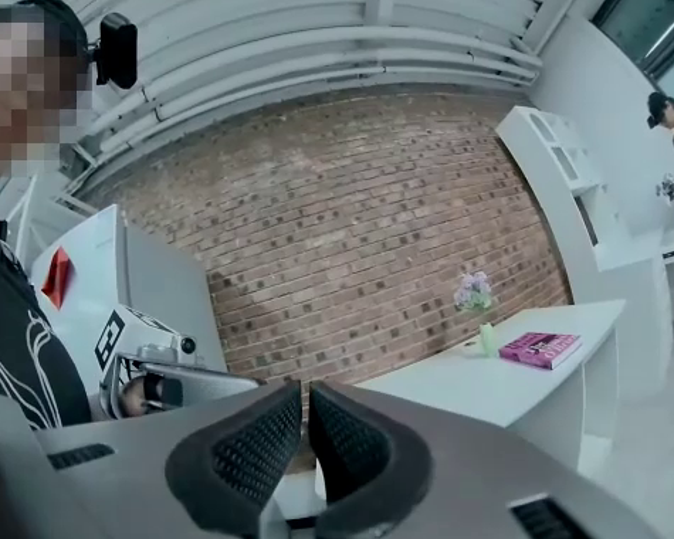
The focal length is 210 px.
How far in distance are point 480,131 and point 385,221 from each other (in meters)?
1.263

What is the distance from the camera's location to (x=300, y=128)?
1253mm

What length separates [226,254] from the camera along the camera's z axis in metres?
1.042

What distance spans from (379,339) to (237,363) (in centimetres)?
71.7

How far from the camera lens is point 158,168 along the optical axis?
1122 millimetres

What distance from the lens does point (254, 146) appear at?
3.928 feet

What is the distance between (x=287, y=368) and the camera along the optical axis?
3.141ft

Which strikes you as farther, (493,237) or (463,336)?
(493,237)

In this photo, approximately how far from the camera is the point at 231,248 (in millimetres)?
1050

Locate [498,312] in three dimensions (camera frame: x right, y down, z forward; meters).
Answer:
(0.954, 0.245, 1.115)

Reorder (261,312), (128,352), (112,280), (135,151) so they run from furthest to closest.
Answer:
1. (135,151)
2. (261,312)
3. (112,280)
4. (128,352)

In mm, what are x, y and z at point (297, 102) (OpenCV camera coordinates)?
(-253, -1223, 1312)

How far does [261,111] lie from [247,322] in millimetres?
1455

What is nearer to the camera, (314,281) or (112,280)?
(112,280)

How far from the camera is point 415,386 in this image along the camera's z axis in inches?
29.95

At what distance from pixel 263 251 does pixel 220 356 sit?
1.847 ft

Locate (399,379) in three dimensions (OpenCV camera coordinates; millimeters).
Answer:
(285, 480, 878)

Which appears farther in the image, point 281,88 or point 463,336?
point 281,88

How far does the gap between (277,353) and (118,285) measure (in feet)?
2.467

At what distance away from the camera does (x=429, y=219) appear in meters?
1.185

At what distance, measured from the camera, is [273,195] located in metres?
1.134

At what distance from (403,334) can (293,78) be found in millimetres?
1715

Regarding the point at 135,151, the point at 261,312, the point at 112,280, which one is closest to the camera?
the point at 112,280
